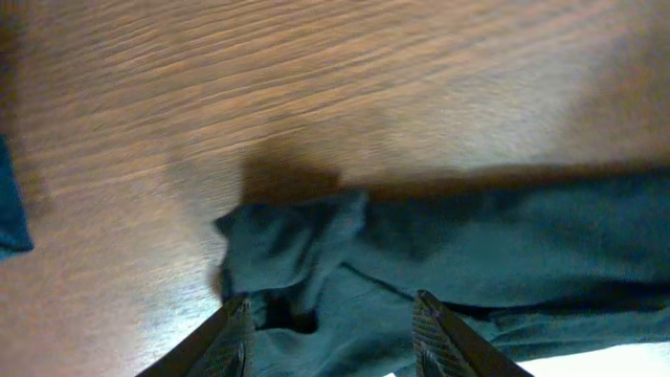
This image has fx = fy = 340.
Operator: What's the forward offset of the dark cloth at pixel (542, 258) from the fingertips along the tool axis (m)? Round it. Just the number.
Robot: 0.07
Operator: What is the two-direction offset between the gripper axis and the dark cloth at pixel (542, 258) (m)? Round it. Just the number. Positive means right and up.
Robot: (0.11, -0.03)
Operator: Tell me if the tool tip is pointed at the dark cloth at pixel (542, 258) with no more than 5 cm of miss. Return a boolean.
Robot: False
